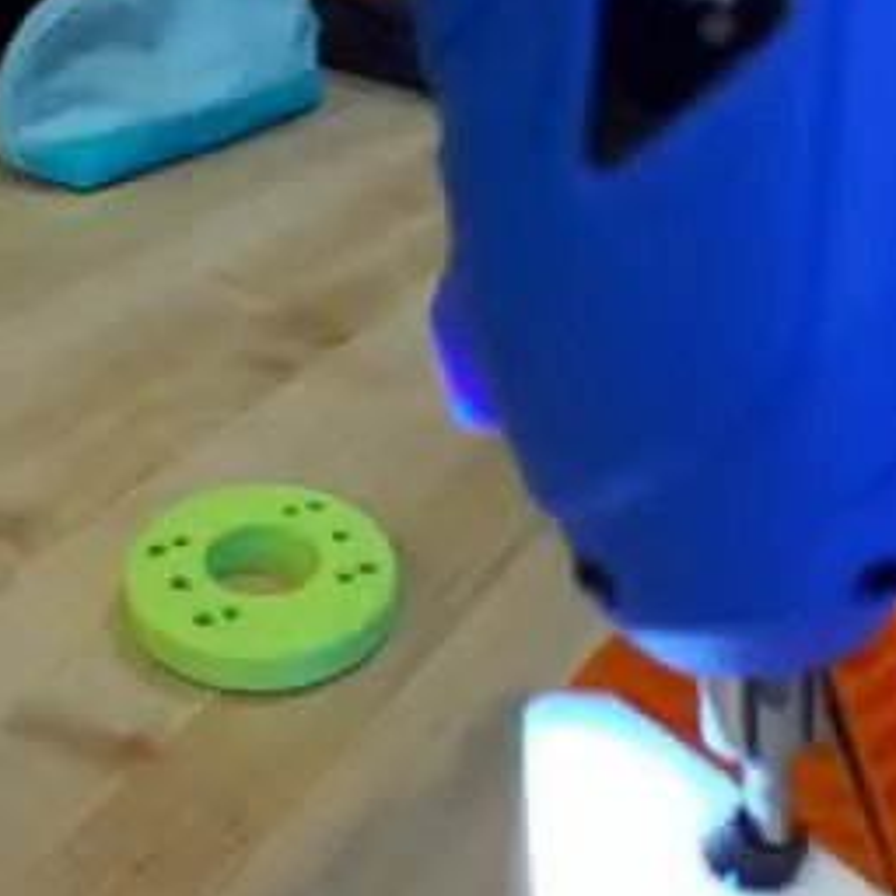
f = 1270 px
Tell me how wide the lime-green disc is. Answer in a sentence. That'd be about 8.6 cm.
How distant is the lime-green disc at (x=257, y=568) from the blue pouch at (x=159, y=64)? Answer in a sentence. I get 38.3 cm.
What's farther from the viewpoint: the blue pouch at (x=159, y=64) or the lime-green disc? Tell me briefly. Probably the blue pouch.
